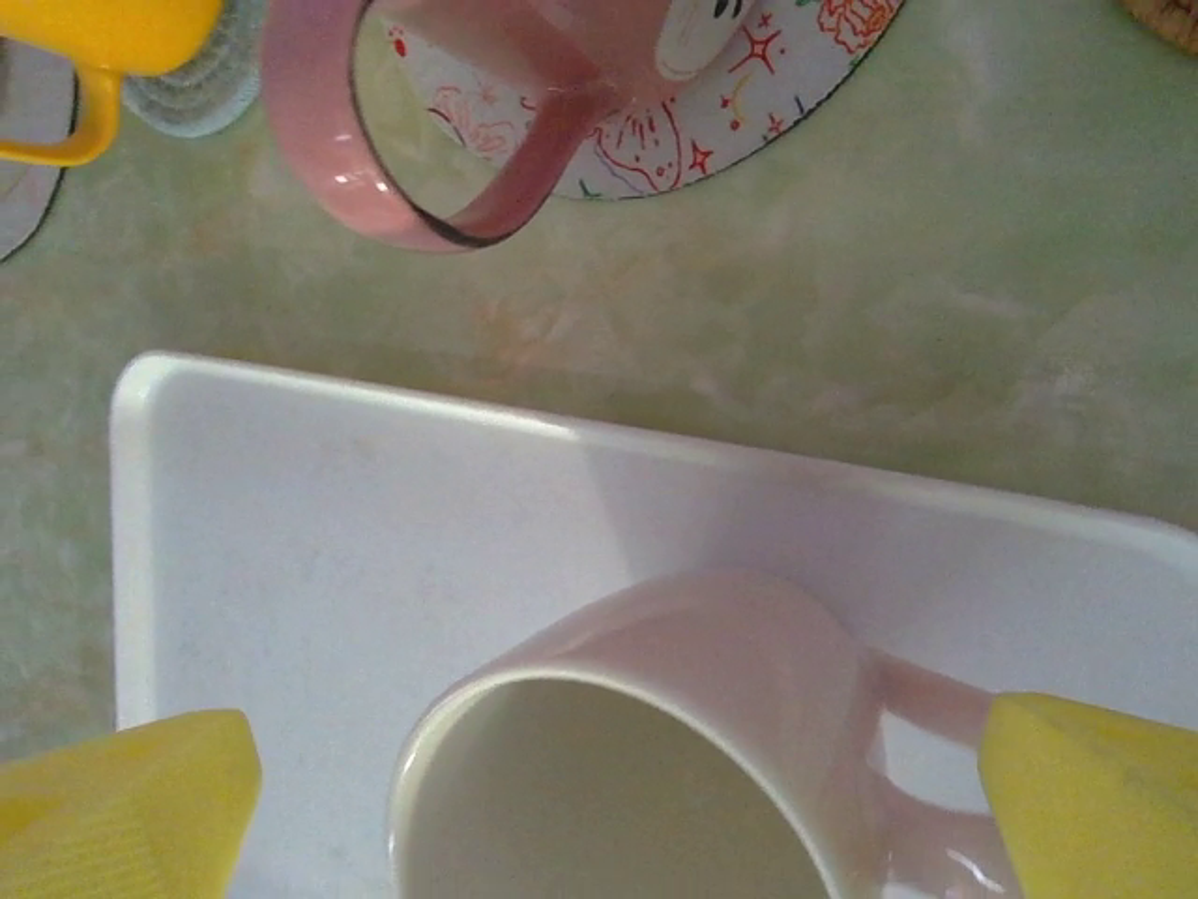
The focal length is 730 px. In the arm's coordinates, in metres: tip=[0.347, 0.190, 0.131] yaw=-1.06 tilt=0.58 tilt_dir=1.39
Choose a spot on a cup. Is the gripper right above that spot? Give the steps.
Cup: pixel (115, 38)
Where the gripper would land: (806, 554)
Gap right in the image ≈ -0.205 m
Gap up in the image ≈ 0.162 m
Image right, in the arm's axes = (cos(yaw), sin(yaw)) = (cos(-1.06), sin(-1.06)) = (0.489, -0.872)
Image up, in the arm's axes = (-sin(yaw), cos(yaw)) = (0.872, 0.489)
Move = gap right × image right + gap up × image up = -0.205 × (0.489, -0.872) + 0.162 × (0.872, 0.489) = (0.041, 0.258) m
Goal = tip + move = (0.347, 0.190) + (0.041, 0.258) = (0.388, 0.448) m
Length of the move = √(0.041² + 0.258²) = 0.261 m
Lined up (within 0.02 m)? 0.261 ≥ 0.02, so no
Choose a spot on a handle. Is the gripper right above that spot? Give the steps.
Handle: pixel (309, 36)
Where the gripper would land: (806, 554)
Gap right in the image ≈ -0.046 m
Gap up in the image ≈ 0.097 m
Image right, in the arm's axes = (cos(yaw), sin(yaw)) = (cos(-1.06), sin(-1.06)) = (0.489, -0.872)
Image up, in the arm's axes = (-sin(yaw), cos(yaw)) = (0.872, 0.489)
Move = gap right × image right + gap up × image up = -0.046 × (0.489, -0.872) + 0.097 × (0.872, 0.489) = (0.062, 0.088) m
Goal = tip + move = (0.347, 0.190) + (0.062, 0.088) = (0.409, 0.278) m
Length of the move = √(0.062² + 0.088²) = 0.108 m
Lined up (within 0.02 m)? 0.108 ≥ 0.02, so no
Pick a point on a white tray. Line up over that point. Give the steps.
White tray: pixel (334, 544)
Where the gripper would land: (806, 554)
Gap right in the image ≈ -0.170 m
Gap up in the image ≈ -0.008 m
Image right, in the arm's axes = (cos(yaw), sin(yaw)) = (cos(-1.06), sin(-1.06)) = (0.489, -0.872)
Image up, in the arm's axes = (-sin(yaw), cos(yaw)) = (0.872, 0.489)
Move = gap right × image right + gap up × image up = -0.170 × (0.489, -0.872) + (-0.008) × (0.872, 0.489) = (-0.090, 0.144) m
Goal = tip + move = (0.347, 0.190) + (-0.090, 0.144) = (0.257, 0.334) m
Length of the move = √((-0.090)² + 0.144²) = 0.170 m
Already lined up (within 0.02 m)? 0.170 ≥ 0.02, so no
